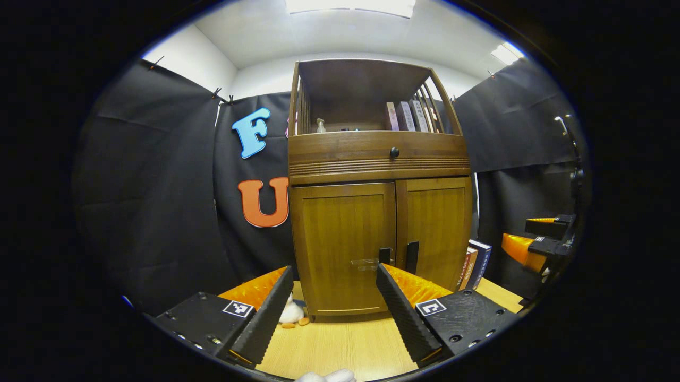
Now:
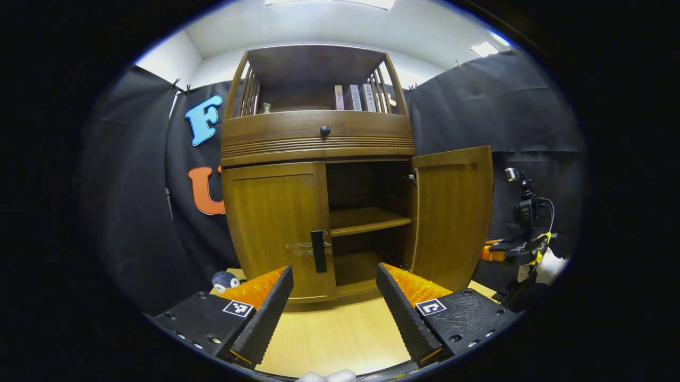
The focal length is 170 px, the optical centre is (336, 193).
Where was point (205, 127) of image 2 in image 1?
[254, 139]
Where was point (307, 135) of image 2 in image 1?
[376, 156]
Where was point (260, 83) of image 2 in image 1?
[310, 97]
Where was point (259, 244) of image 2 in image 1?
[324, 260]
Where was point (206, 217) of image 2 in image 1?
[256, 229]
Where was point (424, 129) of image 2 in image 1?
[467, 143]
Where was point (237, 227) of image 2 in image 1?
[303, 244]
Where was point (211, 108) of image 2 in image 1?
[259, 121]
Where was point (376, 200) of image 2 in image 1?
hidden
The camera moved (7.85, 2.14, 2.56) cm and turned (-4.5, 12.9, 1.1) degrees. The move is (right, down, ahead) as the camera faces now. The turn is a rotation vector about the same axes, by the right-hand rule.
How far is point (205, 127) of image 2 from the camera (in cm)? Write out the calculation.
In image 1: (254, 139)
Lens distortion: too large to triangulate
Depth by eye ≈ 66.7 cm
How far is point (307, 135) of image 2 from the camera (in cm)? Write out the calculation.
In image 1: (376, 156)
Lens distortion: too large to triangulate
Depth by eye ≈ 39.8 cm
